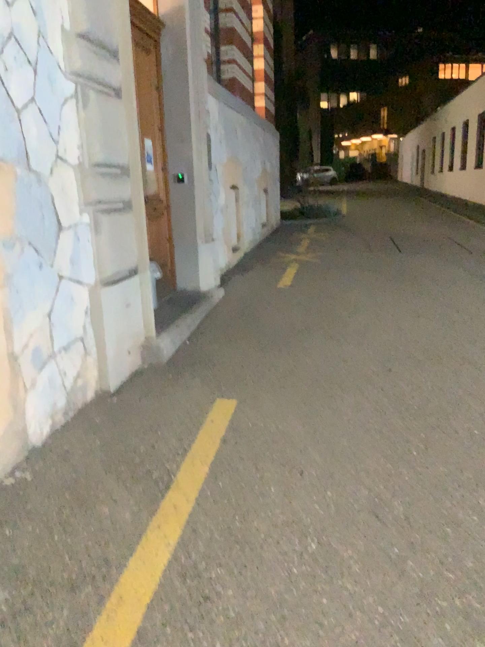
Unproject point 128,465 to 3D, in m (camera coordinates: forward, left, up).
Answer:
(2.78, 0.58, -0.77)

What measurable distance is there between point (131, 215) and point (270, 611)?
3.00 meters

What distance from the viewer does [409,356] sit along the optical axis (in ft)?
14.0

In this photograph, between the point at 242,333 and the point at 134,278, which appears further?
the point at 242,333

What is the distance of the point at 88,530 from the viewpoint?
2.28 metres

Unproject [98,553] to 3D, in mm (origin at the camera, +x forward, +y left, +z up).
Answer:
(2141, 569, -944)

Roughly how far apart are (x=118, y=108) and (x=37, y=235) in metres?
1.33

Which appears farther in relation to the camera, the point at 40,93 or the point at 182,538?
the point at 40,93

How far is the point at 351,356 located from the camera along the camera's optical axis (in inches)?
168

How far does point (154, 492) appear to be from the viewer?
2533 mm

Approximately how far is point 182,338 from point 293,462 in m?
2.10

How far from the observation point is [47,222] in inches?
121

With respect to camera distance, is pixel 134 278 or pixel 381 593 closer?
pixel 381 593

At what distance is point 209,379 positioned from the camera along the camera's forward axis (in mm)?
3887

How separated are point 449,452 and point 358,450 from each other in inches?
18.9

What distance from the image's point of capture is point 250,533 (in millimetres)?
2268

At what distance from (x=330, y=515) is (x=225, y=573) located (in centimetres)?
57

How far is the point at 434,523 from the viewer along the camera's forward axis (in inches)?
90.9

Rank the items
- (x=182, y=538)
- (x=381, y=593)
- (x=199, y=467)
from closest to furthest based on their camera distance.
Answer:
(x=381, y=593)
(x=182, y=538)
(x=199, y=467)

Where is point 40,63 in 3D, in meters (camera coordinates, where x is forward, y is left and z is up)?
(3.01, 1.13, 1.42)

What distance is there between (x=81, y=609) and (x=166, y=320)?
3218 millimetres

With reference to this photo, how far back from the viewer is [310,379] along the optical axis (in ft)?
12.7

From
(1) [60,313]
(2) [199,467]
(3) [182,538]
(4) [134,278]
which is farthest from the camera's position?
(4) [134,278]
